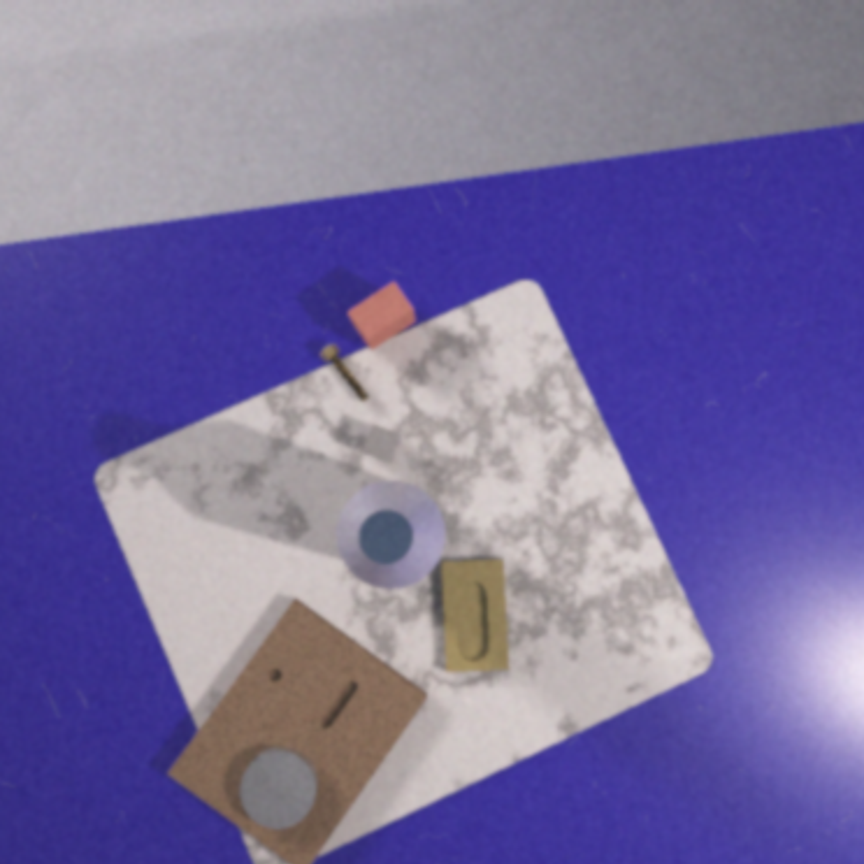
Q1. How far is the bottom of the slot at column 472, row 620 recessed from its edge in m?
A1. ~0.005 metres

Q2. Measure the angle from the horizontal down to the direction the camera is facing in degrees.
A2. ~84 deg

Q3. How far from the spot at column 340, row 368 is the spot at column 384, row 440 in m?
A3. ~0.067 metres

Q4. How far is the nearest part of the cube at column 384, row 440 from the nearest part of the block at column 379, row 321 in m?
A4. ~0.059 metres

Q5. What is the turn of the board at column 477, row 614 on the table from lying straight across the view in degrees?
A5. ~88 deg

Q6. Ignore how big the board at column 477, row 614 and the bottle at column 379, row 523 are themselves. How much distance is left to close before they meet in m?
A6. ~0.006 metres

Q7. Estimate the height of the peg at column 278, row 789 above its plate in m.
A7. ~0.011 metres

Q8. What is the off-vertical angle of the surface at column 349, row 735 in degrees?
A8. ~90 deg

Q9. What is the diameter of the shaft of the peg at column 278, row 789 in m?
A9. ~0.052 metres

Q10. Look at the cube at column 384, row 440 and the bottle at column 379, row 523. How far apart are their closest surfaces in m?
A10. ~0.017 metres

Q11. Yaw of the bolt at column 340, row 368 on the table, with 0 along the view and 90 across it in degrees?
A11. ~34 deg

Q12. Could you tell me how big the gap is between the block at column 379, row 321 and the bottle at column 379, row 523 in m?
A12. ~0.105 metres

